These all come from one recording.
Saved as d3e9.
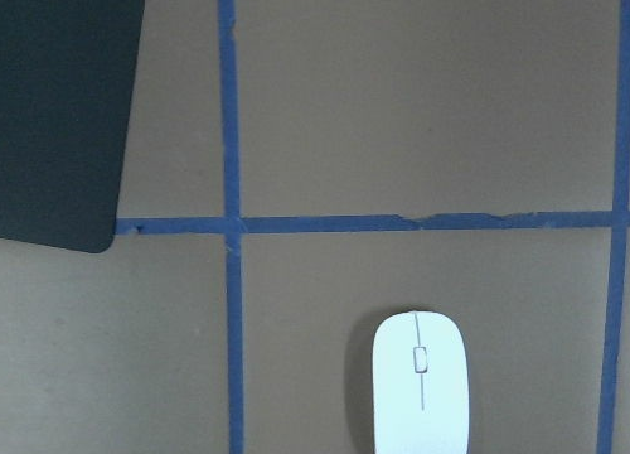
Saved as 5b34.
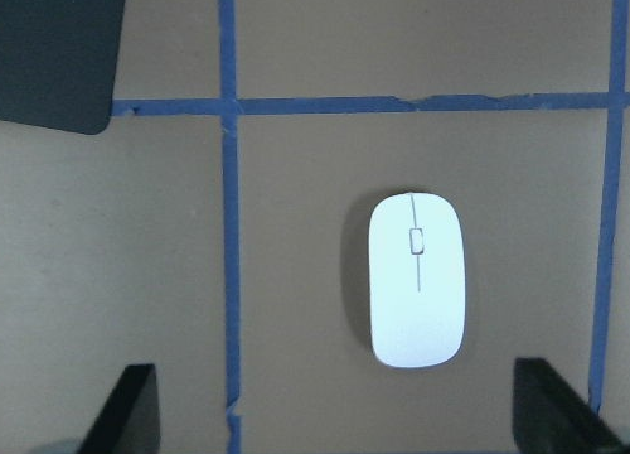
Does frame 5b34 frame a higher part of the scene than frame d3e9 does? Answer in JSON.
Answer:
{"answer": "no"}
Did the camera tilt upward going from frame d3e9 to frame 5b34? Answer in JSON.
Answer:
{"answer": "no"}
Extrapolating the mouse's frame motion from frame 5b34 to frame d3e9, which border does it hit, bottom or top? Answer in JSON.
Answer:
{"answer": "bottom"}
